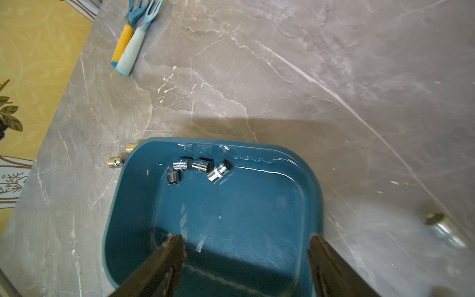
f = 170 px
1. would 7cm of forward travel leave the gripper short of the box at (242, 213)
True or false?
true
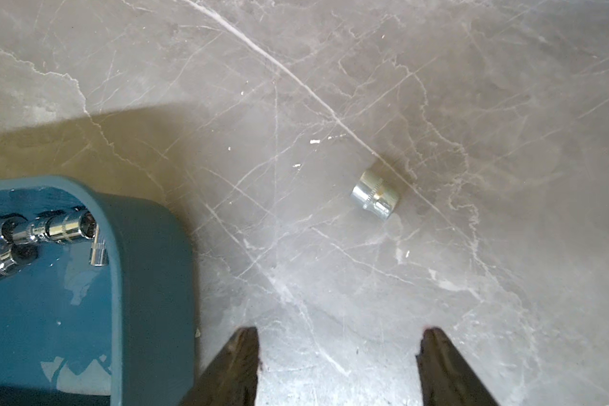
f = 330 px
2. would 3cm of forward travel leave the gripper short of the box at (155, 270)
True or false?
true
